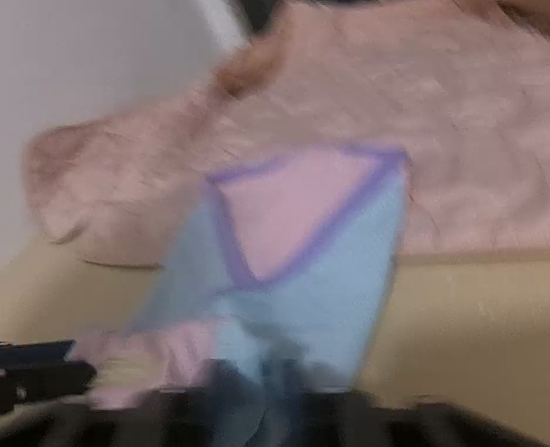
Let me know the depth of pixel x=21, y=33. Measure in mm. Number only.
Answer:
539
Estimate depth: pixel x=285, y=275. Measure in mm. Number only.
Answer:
240
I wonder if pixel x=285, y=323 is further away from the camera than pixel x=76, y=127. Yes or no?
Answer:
No
